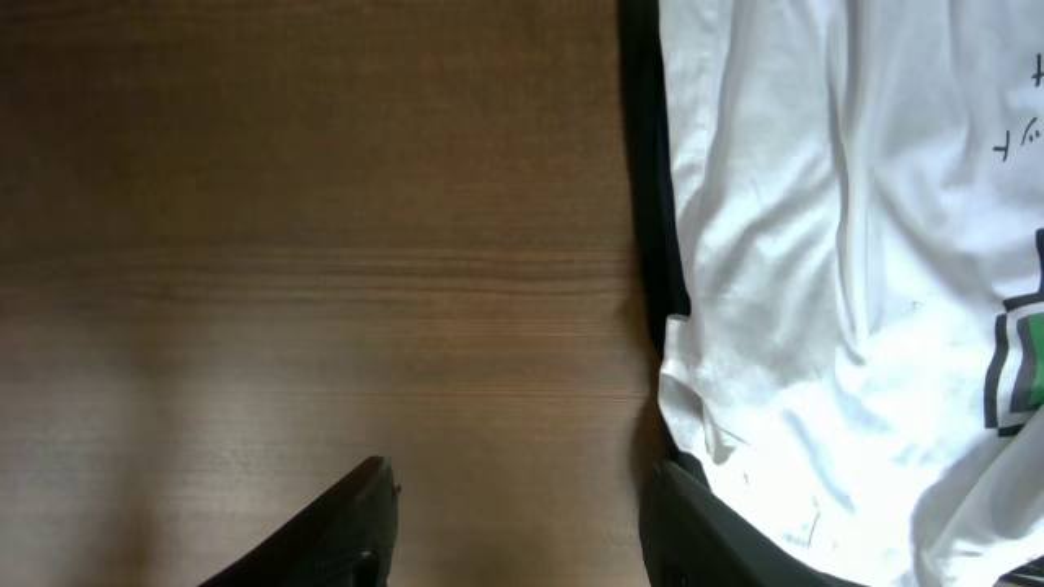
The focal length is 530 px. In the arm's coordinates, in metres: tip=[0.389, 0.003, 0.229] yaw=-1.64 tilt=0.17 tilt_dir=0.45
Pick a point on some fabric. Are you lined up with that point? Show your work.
Fabric: at (853, 385)
Going straight down, the gripper lands at: (552, 240)
Gap right in the image ≈ 0.168 m
Gap up in the image ≈ -0.070 m
Image right, in the arm's axes = (cos(yaw), sin(yaw)) = (cos(-1.64), sin(-1.64)) = (-0.069, -0.998)
Image up, in the arm's axes = (-sin(yaw), cos(yaw)) = (0.998, -0.069)
Move = gap right * image right + gap up * image up = 0.168 * (-0.069, -0.998) + (-0.070) * (0.998, -0.069) = (-0.081, -0.163) m
New position = tip + move = (0.389, 0.003) + (-0.081, -0.163) = (0.308, -0.160) m
Length of the move = sqrt((-0.081)^2 + (-0.163)^2) = 0.182 m
Lined up (within 0.02 m)? 0.182 >= 0.02, so no
